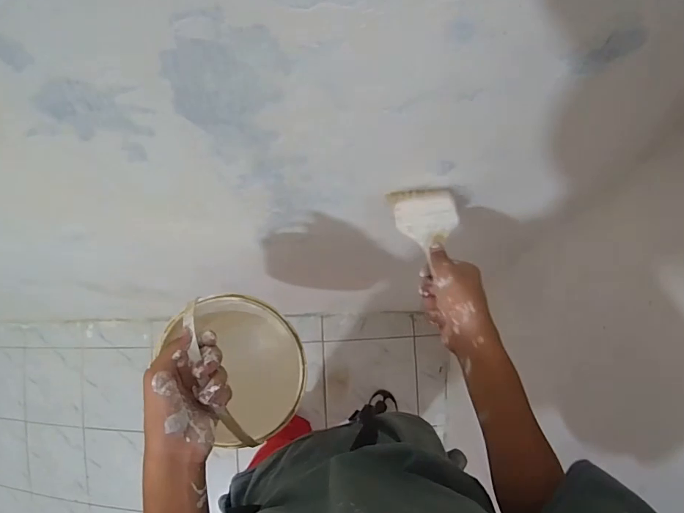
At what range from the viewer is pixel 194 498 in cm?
33.0

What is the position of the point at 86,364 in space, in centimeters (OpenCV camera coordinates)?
(-96.4, 39.8, 147.4)

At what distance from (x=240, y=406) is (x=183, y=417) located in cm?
36.8

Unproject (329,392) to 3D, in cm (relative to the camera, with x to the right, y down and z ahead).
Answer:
(-3.9, 44.7, 144.8)

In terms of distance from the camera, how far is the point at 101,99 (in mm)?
320

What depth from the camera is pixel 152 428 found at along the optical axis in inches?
12.65

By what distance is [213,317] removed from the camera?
65.1 cm

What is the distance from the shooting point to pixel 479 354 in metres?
0.417

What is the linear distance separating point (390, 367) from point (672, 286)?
1.122 metres

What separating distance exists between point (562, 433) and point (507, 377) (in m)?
0.275

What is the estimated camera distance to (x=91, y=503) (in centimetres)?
133.3

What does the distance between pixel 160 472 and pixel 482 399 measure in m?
0.312

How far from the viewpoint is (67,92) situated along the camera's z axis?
0.299 m

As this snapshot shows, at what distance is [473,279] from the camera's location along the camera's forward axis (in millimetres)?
459

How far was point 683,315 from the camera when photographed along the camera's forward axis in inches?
15.25

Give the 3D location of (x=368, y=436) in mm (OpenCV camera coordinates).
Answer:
(31, 198, 470)
